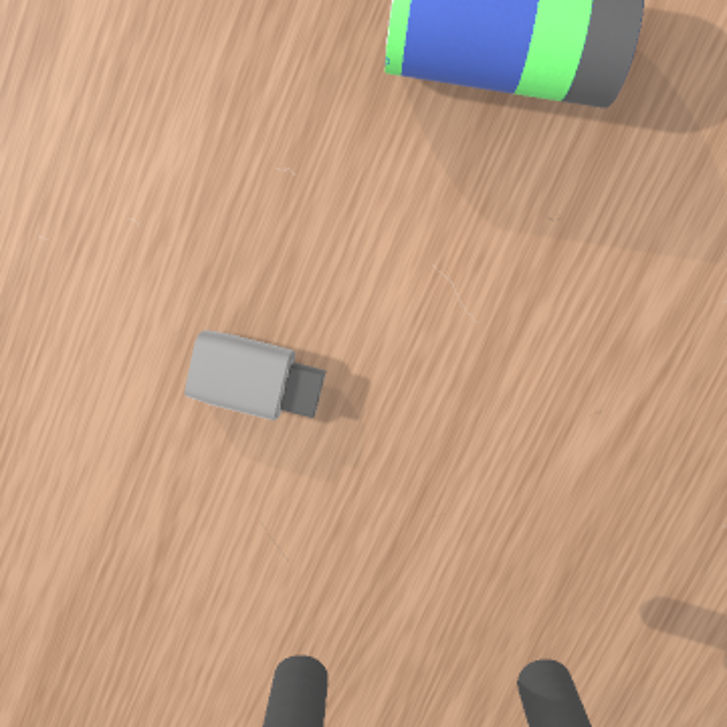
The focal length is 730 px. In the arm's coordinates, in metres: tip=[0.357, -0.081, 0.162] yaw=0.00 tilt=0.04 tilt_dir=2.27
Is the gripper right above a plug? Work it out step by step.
Plug: at (251, 376)
Where the gripper would land: (413, 524)
Error right in the image ≈ -0.040 m
Error up in the image ≈ 0.041 m
Image right, in the arm's axes = (cos(yaw), sin(yaw)) = (cos(0.00), sin(0.00)) = (1.000, 0.000)
Image up, in the arm's axes = (-sin(yaw), cos(yaw)) = (0.000, 1.000)
Move = error right × image right + error up × image up = -0.040 × (1.000, 0.000) + 0.041 × (0.000, 1.000) = (-0.040, 0.041) m
Goal = tip + move = (0.357, -0.081) + (-0.040, 0.041) = (0.317, -0.040) m
Distance to move = √((-0.040)² + 0.041²) = 0.057 m
Lined up (within 0.02 m)? 0.057 ≥ 0.02, so no
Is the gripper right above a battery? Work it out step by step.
Battery: at (517, 45)
Where the gripper would land: (413, 524)
Error right in the image ≈ 0.017 m
Error up in the image ≈ 0.114 m
Image right, in the arm's axes = (cos(yaw), sin(yaw)) = (cos(0.00), sin(0.00)) = (1.000, 0.000)
Image up, in the arm's axes = (-sin(yaw), cos(yaw)) = (0.000, 1.000)
Move = error right × image right + error up × image up = 0.017 × (1.000, 0.000) + 0.114 × (0.000, 1.000) = (0.017, 0.114) m
Goal = tip + move = (0.357, -0.081) + (0.017, 0.114) = (0.374, 0.033) m
Distance to move = √(0.017² + 0.114²) = 0.115 m
Lined up (within 0.02 m)? 0.115 ≥ 0.02, so no
